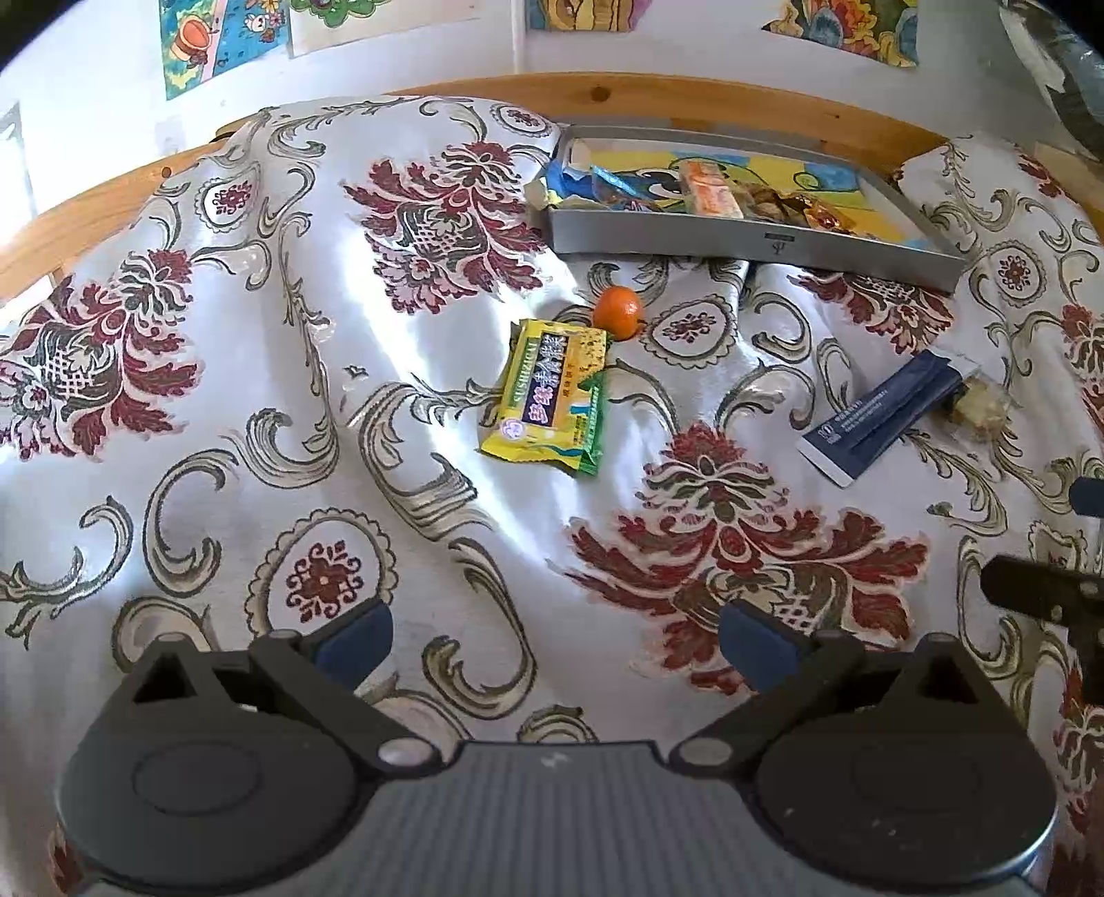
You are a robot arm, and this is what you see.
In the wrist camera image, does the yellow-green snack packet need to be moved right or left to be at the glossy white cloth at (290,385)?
left
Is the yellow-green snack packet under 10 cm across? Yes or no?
Yes.
